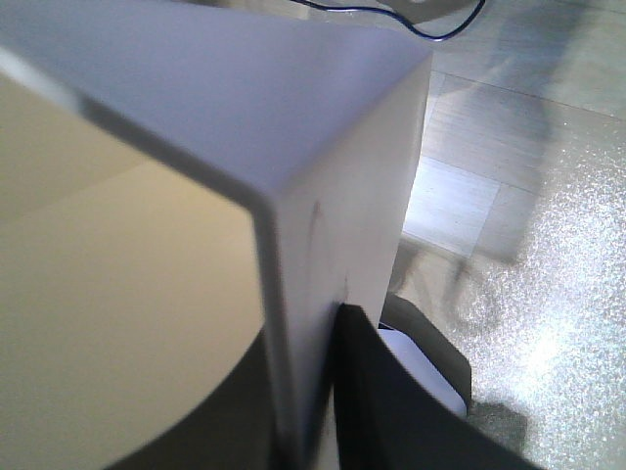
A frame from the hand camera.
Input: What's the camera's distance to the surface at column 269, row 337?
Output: ~8.6 centimetres
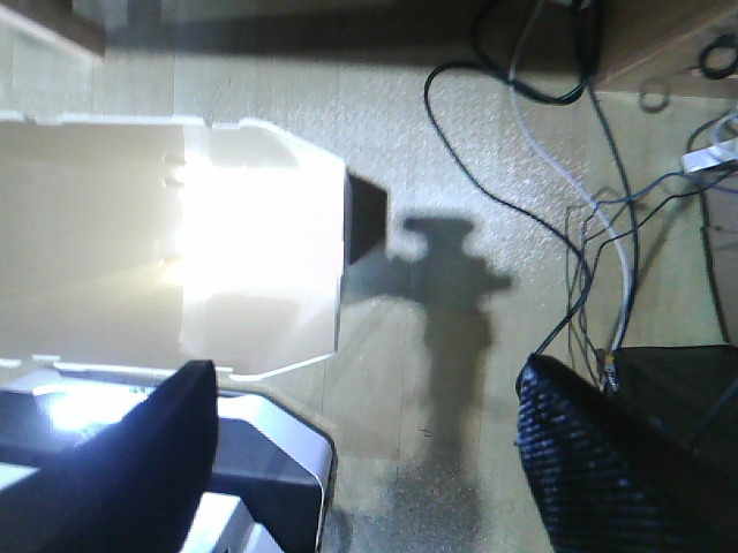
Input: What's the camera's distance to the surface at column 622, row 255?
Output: ~87.1 centimetres
